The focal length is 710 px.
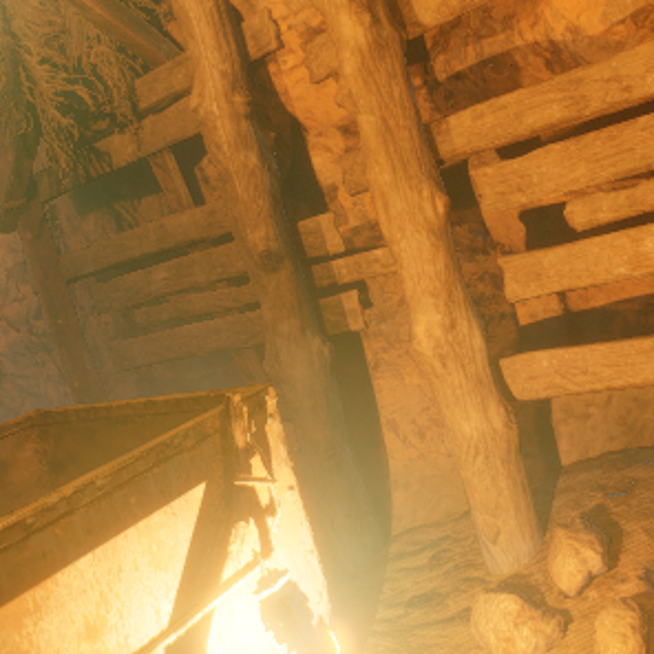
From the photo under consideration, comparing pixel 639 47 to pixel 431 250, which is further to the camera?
pixel 431 250

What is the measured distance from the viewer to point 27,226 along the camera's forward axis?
6.02m

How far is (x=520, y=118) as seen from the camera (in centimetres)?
333

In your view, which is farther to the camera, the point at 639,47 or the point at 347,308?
the point at 347,308

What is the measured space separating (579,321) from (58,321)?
419cm

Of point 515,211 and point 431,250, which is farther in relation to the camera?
point 515,211

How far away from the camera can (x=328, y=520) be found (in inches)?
181

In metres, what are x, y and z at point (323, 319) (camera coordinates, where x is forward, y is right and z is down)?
(4.53, 0.00, -0.08)

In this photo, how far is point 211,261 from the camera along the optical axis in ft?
16.5

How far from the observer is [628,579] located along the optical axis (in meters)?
3.31

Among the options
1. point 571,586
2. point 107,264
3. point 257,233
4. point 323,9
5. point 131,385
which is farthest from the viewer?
point 131,385

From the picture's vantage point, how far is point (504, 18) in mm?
3573

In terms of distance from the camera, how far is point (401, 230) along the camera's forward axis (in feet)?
11.8

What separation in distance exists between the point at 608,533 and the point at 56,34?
4.71m

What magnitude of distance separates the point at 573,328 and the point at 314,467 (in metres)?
1.79

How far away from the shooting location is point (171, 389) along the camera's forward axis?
6721 millimetres

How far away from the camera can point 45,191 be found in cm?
605

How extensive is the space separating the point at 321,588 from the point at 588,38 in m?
2.72

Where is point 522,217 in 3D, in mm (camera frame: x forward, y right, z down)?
(4123, 1192, -676)

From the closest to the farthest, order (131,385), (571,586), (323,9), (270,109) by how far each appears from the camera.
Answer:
1. (571,586)
2. (323,9)
3. (270,109)
4. (131,385)

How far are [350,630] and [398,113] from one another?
2.63 m

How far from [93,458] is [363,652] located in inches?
62.7

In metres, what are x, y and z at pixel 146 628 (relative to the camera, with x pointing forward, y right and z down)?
(1.94, -0.43, 0.72)
